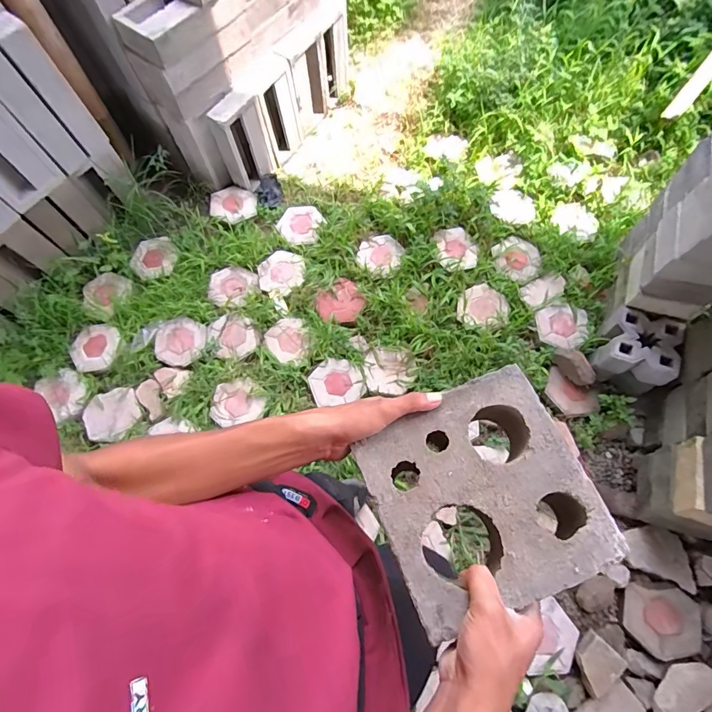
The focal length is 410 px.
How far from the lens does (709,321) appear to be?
1253 mm

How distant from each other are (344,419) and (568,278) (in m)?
1.487

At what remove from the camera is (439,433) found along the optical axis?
0.421 m

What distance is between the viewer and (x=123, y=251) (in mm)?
1630

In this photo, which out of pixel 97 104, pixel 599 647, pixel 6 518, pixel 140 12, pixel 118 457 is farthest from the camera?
pixel 97 104

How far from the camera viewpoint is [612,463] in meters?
1.407

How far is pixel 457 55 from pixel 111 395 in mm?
2151

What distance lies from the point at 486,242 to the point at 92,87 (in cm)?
166.3

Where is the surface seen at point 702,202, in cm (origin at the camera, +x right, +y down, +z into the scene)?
(92.4, -40.9, 108.5)

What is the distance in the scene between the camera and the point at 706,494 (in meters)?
0.999

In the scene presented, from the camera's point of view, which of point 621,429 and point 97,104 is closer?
point 621,429

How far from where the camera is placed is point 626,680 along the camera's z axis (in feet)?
3.762

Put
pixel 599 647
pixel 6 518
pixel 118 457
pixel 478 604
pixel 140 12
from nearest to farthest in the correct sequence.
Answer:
pixel 6 518 < pixel 478 604 < pixel 118 457 < pixel 599 647 < pixel 140 12

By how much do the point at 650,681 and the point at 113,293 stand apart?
85.40 inches

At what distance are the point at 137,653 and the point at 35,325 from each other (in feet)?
5.632

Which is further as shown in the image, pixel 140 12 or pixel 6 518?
pixel 140 12

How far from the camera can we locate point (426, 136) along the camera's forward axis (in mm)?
1924

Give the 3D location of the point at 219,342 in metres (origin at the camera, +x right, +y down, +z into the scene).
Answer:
(-0.530, -0.051, 1.574)

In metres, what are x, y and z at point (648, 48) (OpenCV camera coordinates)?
(1.298, -1.366, 1.806)

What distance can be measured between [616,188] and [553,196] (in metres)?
0.286

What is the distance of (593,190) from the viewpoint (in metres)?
1.724

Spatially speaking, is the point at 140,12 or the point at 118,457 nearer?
the point at 118,457

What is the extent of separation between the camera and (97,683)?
0.152 metres
